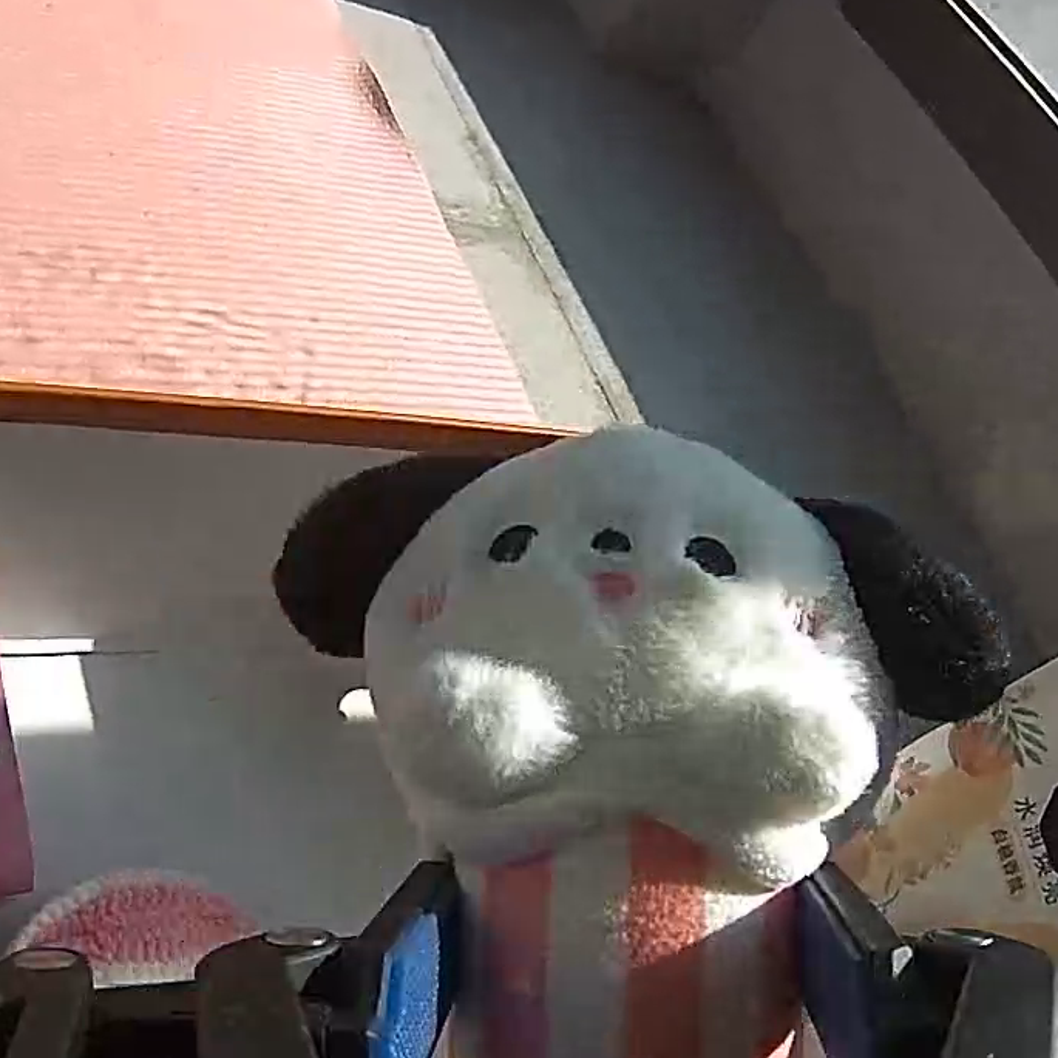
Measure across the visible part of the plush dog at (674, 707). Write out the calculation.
Real size ≈ 7.4 cm
Edges: (577, 437), (795, 1043)
Apparent size = √((795 - 577)² + (1043 - 437)²) = 644 px
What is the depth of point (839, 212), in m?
0.818
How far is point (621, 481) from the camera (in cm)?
13.2
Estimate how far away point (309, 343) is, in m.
0.458
